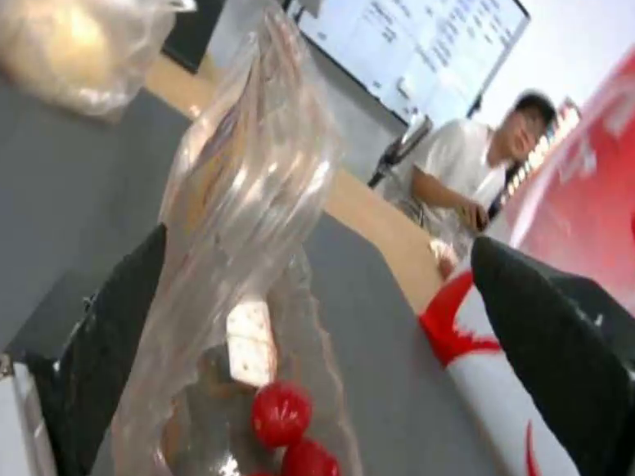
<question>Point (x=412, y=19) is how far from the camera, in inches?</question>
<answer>113.7 inches</answer>
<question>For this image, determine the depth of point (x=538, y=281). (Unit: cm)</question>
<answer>9.7 centimetres</answer>
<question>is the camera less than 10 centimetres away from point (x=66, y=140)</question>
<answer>no</answer>
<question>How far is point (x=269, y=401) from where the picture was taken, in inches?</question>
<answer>6.7 inches</answer>
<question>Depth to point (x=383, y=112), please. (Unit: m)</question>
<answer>3.336 metres</answer>
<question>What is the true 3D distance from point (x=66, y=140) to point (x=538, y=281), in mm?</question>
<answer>258 millimetres</answer>
